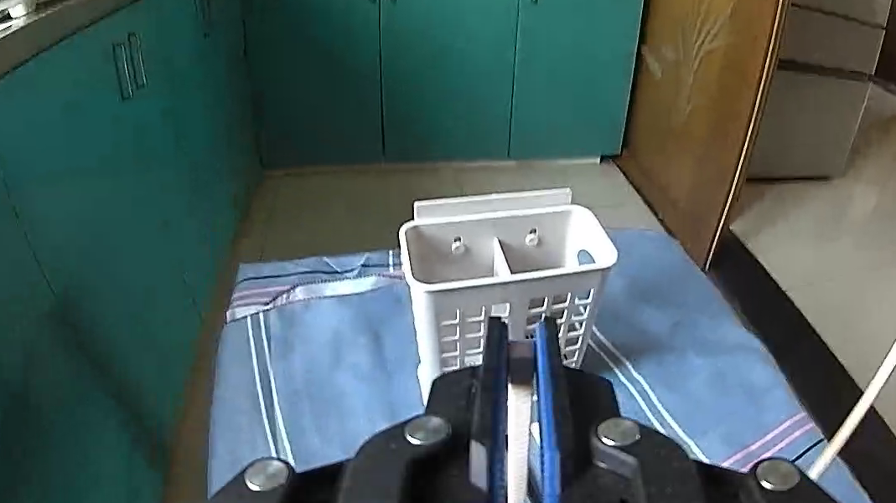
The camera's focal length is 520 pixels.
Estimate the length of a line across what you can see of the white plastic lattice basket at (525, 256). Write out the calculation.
Actual size ~ 13.3 cm
Edges: (411, 299), (607, 272)
Size in the image = sqrt((607 - 411)**2 + (299 - 272)**2) = 198 px
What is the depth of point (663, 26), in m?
1.53
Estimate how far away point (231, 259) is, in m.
1.22
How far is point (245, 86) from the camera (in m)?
1.37
